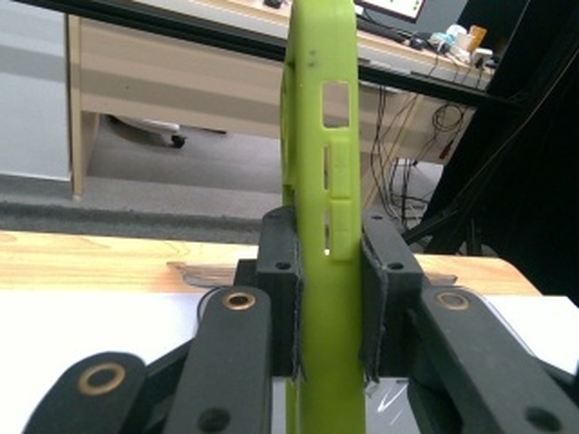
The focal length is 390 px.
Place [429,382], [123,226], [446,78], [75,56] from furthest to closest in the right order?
1. [446,78]
2. [123,226]
3. [75,56]
4. [429,382]

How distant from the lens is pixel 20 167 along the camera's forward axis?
1270mm

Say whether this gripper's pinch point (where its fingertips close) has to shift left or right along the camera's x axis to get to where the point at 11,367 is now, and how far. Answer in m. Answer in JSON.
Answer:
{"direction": "left", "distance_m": 0.196}

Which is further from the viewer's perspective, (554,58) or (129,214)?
(129,214)

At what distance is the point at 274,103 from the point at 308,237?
136.1cm

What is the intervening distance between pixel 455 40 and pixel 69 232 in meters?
1.709

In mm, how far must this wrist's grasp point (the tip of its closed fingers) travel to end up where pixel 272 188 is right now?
1721

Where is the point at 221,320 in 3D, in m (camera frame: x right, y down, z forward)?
(-0.011, 0.017, 0.065)

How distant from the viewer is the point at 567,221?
4.458 feet

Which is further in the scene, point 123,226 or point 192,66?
point 123,226

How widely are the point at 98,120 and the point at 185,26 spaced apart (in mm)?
1101

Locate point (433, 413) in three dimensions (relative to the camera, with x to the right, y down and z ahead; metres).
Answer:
(0.024, 0.033, 0.067)

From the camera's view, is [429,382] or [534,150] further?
[534,150]

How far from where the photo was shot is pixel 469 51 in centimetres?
163.8

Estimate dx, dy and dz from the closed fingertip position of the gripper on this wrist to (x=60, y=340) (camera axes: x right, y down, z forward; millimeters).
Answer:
(-178, 85, 172)

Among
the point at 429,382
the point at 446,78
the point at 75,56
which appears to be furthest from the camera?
the point at 446,78

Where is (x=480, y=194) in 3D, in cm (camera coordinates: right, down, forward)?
(67.9, -8.1, 140.3)

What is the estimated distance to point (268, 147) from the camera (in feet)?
7.170

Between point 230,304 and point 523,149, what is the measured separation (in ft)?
4.902

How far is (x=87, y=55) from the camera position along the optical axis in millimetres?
1133

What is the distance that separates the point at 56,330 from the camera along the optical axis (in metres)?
0.291

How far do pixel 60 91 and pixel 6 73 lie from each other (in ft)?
0.454

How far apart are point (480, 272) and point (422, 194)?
63.89 inches

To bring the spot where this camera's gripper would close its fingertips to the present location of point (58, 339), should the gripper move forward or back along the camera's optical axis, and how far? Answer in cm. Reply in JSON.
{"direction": "forward", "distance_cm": 17.3}

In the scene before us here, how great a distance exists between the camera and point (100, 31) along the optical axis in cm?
110.3

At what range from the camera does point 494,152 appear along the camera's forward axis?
1339 mm

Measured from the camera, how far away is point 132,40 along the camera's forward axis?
1.143m
